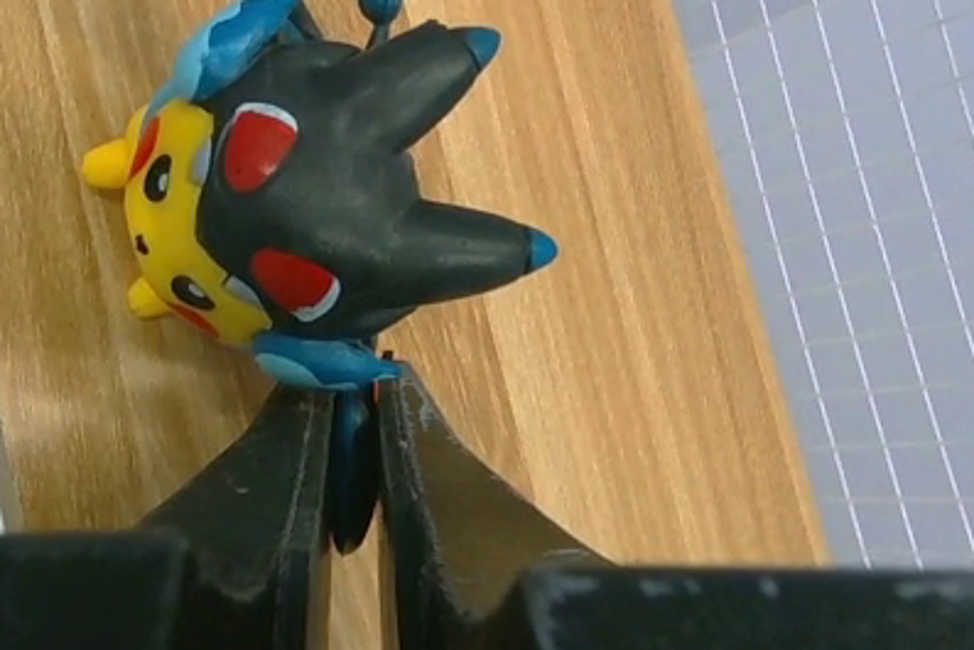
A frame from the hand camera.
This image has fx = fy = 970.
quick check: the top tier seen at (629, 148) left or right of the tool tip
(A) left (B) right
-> B
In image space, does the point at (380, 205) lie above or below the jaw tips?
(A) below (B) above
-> B
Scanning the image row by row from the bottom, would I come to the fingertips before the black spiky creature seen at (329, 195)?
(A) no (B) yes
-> B
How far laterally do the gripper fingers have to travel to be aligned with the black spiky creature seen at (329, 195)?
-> left: 0.1 cm
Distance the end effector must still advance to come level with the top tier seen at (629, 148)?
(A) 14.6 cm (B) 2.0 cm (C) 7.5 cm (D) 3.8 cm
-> C
